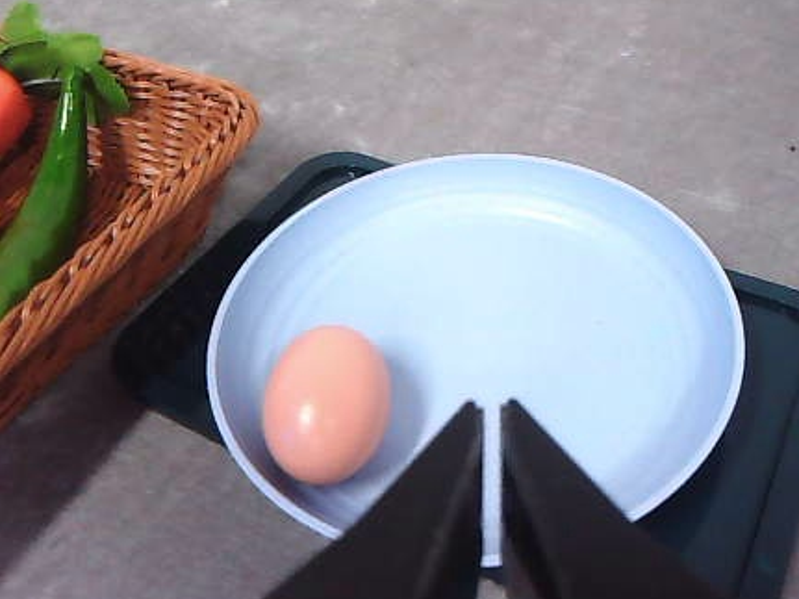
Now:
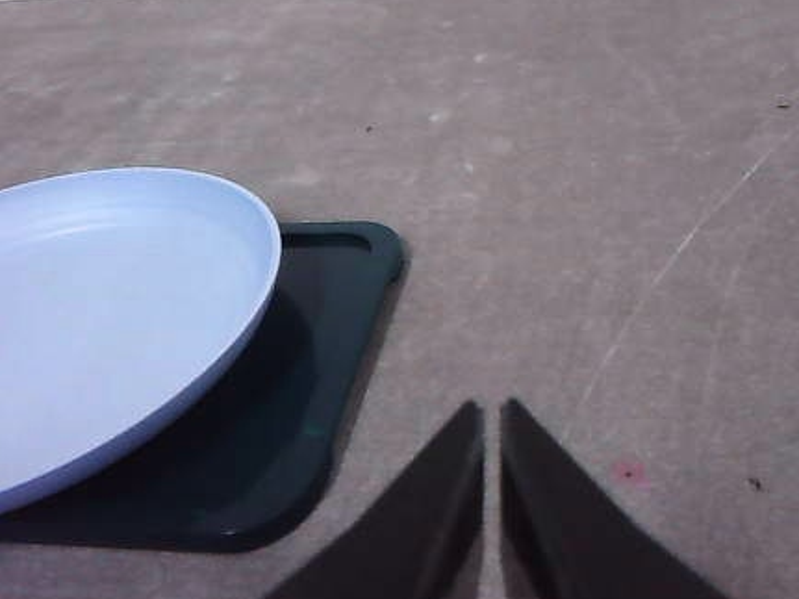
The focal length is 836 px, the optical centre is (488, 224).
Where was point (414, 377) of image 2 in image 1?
out of view
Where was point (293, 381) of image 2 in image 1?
[734, 482]
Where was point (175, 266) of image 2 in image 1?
[608, 291]
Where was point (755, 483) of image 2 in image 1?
out of view
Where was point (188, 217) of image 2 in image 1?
[623, 238]
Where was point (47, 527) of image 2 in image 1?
hidden
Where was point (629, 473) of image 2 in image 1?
out of view
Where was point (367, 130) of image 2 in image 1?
[791, 150]
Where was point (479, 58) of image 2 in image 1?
out of view
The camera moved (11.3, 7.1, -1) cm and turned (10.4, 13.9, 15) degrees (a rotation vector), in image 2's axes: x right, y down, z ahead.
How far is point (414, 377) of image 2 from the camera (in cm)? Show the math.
Same point in image 1: out of view, so can't triangulate
Depth ≈ 30.4 cm
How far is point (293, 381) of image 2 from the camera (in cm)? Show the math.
Same point in image 1: (734, 482)
Lens distortion: small
With the camera's turn undone = (734, 482) rotated by (-10.4, -13.9, -15) degrees = (614, 591)
Shift in x = 614 − 293 = 321 px
Pixels from centre = 614 − 488 = 126 px
Depth = (focal length × move right − pixels from centre × move ahead) ÷ shift = (836 × 11.3 − 126 × (-1)) ÷ 321 = (9446.8 − (-126)) ÷ 321 = 9572.8 ÷ 321 = 29.8 cm
